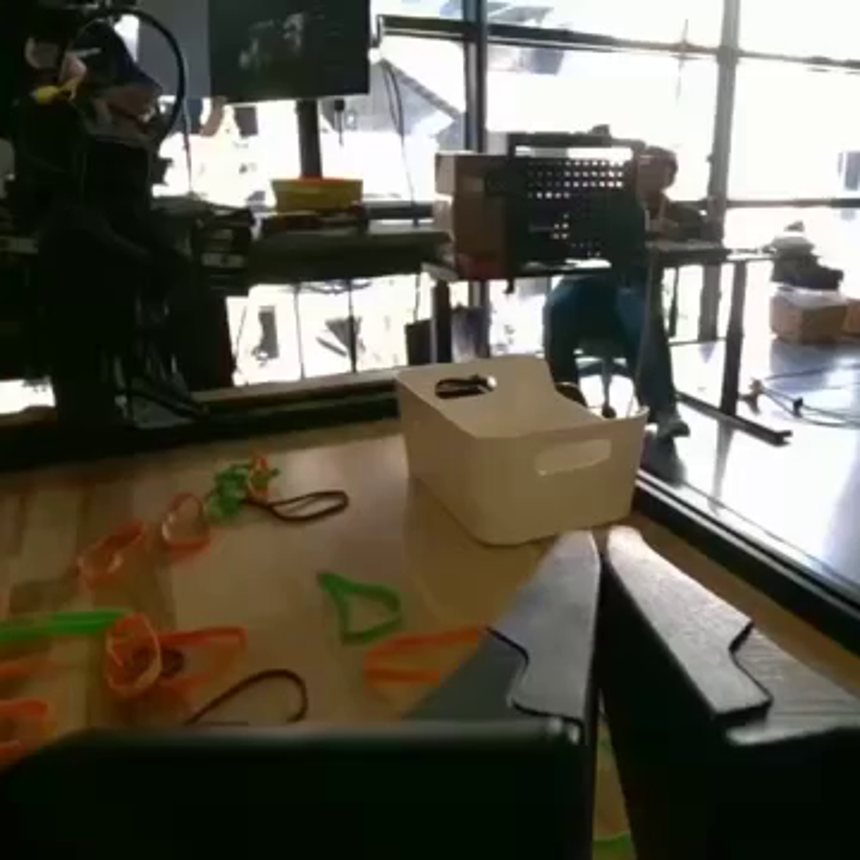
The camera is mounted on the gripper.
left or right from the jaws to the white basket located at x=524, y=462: Left.
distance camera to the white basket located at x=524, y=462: 50.1 cm.
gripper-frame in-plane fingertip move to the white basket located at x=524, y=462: Left 1.6 cm, down 13.8 cm.
